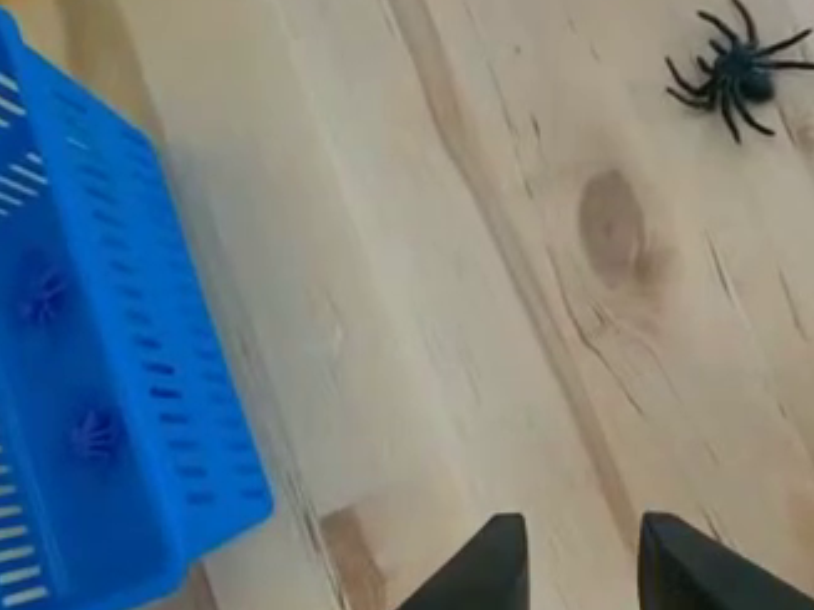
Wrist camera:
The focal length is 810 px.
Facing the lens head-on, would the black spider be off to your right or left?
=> Left
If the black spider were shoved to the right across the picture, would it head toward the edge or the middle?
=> The edge
